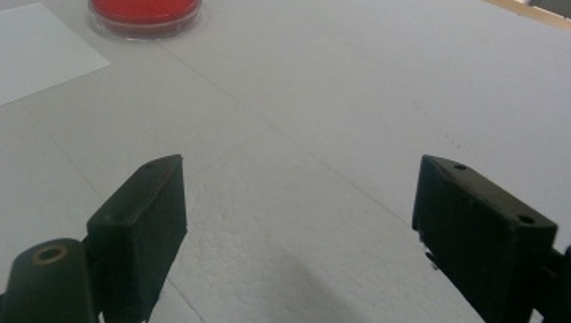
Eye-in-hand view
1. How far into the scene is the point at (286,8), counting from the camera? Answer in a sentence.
In this image, the depth of the point at (286,8) is roughly 292 millimetres.
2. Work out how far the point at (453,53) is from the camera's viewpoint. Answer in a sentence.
The estimated depth of the point at (453,53) from the camera is 274 millimetres.
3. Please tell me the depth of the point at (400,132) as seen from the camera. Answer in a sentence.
The camera sees the point at (400,132) at a depth of 204 millimetres.
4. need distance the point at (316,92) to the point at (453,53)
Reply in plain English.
Straight-line distance, the point at (316,92) to the point at (453,53): 128 millimetres.
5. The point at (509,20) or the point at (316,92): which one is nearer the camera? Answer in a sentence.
Of the point at (509,20) and the point at (316,92), the shallower in depth is the point at (316,92).
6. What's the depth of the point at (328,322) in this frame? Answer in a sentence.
The estimated depth of the point at (328,322) from the camera is 128 millimetres.
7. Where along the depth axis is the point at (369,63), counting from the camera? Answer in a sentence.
The point at (369,63) has a depth from the camera of 250 millimetres.
